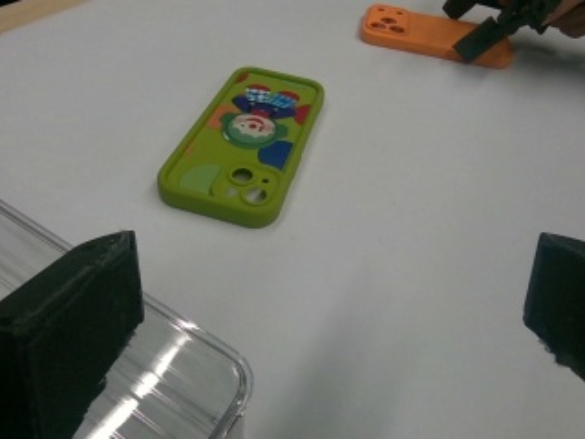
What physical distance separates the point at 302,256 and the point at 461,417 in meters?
0.108

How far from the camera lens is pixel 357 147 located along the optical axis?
0.290 meters

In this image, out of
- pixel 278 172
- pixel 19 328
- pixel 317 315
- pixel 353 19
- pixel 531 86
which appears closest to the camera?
pixel 19 328

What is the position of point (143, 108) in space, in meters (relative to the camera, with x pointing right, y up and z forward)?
(-0.111, 0.083, 0.298)

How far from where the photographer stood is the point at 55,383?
61 millimetres

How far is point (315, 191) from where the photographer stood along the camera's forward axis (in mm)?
257

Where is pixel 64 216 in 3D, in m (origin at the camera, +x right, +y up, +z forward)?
(-0.129, 0.002, 0.226)

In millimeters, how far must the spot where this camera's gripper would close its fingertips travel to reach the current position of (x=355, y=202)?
145

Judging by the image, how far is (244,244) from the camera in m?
0.225

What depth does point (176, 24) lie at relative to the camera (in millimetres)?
388

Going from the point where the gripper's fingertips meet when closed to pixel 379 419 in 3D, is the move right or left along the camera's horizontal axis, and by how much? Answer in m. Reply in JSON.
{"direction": "right", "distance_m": 0.027}

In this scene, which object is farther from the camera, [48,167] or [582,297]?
[48,167]

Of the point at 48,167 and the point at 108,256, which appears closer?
the point at 108,256

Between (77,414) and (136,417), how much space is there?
0.366ft

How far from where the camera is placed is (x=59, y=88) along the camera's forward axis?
304 millimetres

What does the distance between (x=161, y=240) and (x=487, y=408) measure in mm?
183

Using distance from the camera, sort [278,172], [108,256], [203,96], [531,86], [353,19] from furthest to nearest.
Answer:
[353,19]
[531,86]
[203,96]
[278,172]
[108,256]

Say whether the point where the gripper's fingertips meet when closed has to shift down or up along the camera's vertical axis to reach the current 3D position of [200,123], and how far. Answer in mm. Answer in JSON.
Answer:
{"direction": "up", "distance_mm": 73}

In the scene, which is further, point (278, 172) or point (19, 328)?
point (278, 172)

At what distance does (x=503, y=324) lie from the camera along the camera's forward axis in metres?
0.207

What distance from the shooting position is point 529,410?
0.589 ft

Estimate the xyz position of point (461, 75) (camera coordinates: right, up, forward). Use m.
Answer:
(0.161, 0.137, 0.374)

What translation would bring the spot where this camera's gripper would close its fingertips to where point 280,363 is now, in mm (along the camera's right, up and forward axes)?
(-17, -59, 70)

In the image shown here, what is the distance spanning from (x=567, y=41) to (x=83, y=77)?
1.677ft

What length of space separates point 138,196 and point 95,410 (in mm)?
121

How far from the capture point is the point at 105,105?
0.296 meters

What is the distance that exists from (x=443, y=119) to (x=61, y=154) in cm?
28.5
